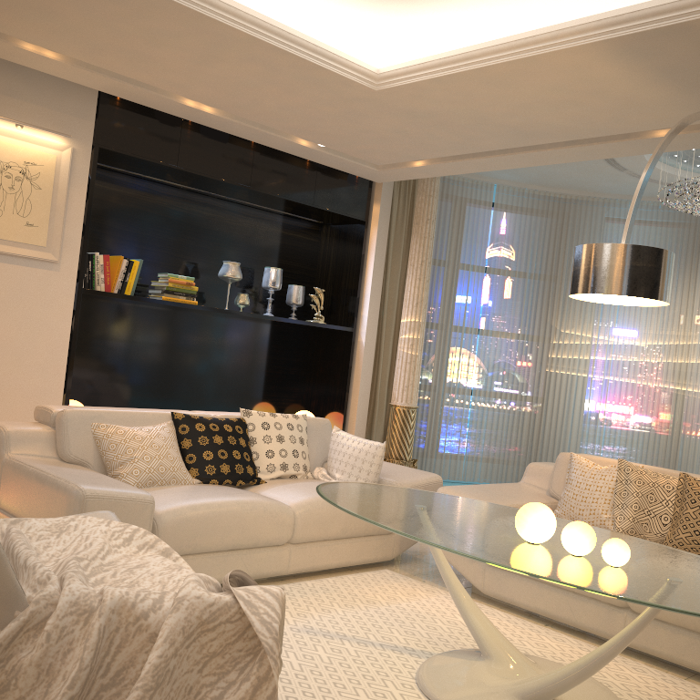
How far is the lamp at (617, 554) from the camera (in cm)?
263.9
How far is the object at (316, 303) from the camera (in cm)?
671.2
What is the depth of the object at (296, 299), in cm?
686.1
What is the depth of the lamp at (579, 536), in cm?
273.9
